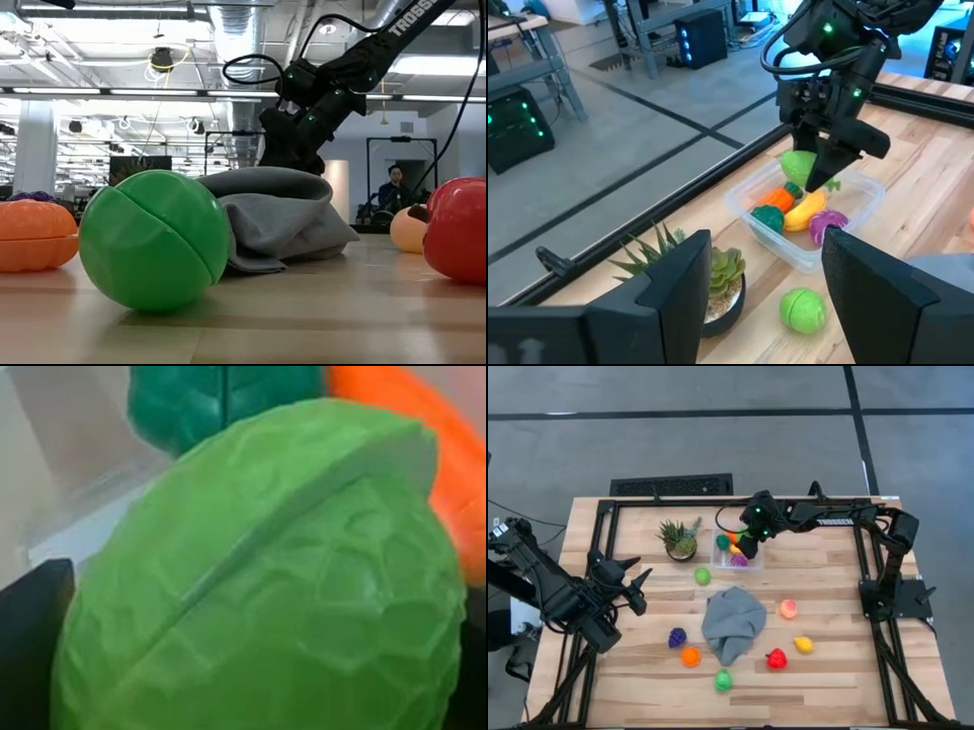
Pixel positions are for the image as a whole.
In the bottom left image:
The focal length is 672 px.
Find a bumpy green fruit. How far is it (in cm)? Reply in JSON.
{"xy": [254, 616], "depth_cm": 6.5}
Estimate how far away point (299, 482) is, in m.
0.068
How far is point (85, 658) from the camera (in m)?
0.074
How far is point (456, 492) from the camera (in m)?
0.140
